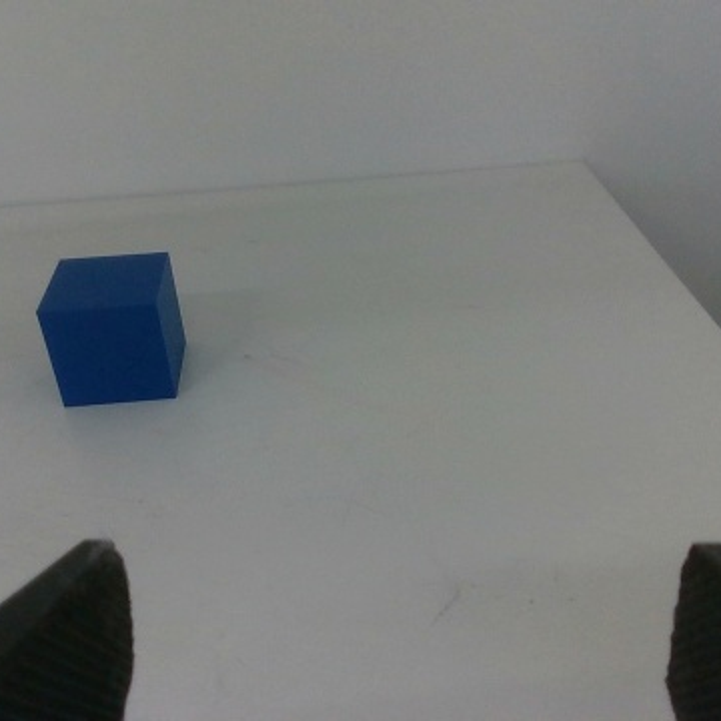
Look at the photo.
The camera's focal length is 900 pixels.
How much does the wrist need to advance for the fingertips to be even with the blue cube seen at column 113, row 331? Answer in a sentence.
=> Along the tool axis, the blue cube seen at column 113, row 331 sits beyond the tool tip by 27.1 centimetres.
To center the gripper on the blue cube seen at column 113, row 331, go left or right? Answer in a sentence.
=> The lateral correction needed for the blue cube seen at column 113, row 331 is to the left.
